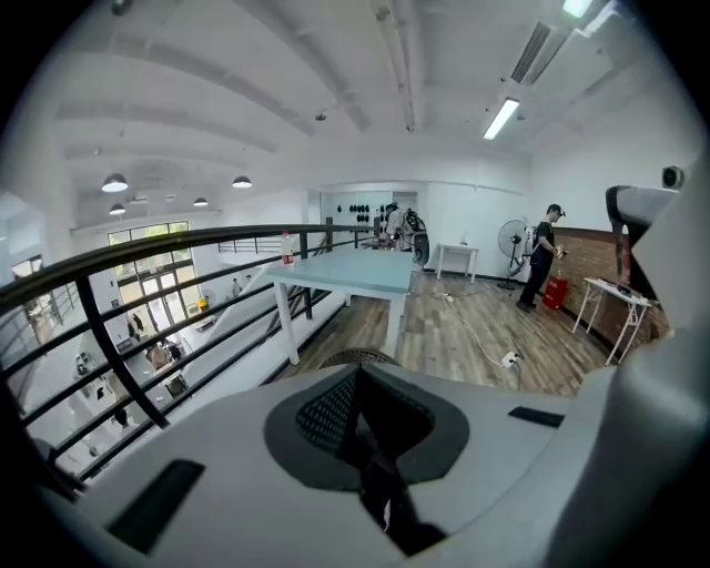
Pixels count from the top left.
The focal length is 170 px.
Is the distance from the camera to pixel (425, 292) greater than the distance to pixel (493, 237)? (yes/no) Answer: No
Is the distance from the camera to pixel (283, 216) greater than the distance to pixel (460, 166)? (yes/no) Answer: Yes
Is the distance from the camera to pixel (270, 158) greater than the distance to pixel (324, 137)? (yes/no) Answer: Yes
